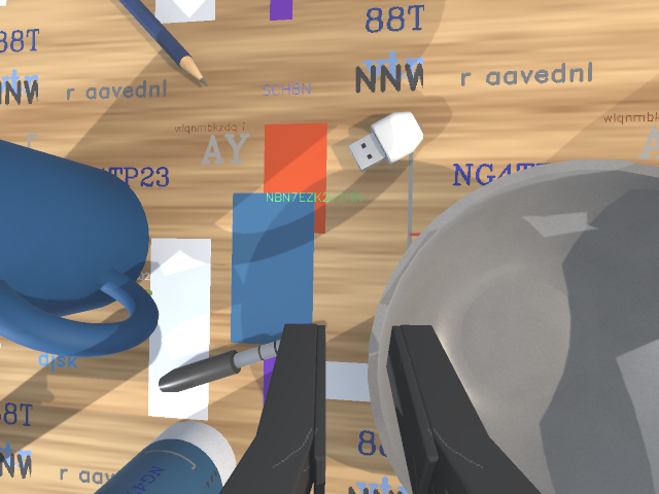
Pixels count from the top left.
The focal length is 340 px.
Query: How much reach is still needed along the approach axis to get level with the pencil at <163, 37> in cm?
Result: 11.3
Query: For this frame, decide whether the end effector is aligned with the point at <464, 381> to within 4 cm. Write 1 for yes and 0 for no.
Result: 0
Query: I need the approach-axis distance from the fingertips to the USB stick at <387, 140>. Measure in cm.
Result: 7.6
